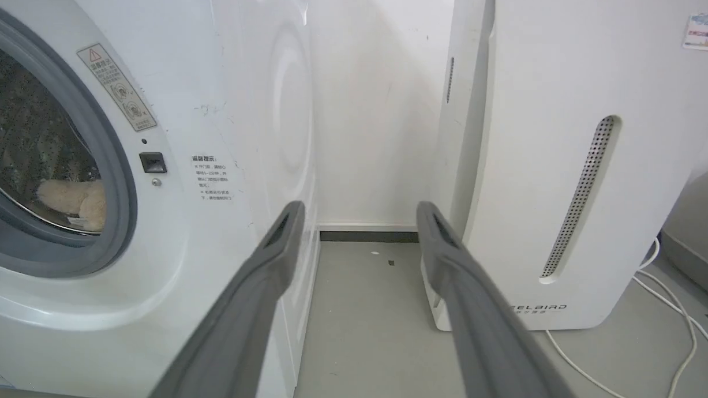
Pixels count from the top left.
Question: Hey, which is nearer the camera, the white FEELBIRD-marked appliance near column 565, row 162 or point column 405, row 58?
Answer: white FEELBIRD-marked appliance near column 565, row 162

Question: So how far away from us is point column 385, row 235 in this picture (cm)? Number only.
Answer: 93.5

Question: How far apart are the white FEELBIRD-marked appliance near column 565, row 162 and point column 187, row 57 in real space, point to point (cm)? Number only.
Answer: 49.3

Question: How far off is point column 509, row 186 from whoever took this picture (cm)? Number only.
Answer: 43.6

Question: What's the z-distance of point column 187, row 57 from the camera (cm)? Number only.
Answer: 22.3

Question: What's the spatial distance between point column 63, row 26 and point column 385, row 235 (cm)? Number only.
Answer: 83.4

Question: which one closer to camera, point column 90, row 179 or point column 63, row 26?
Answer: point column 63, row 26

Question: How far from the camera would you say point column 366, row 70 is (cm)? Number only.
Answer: 70.1

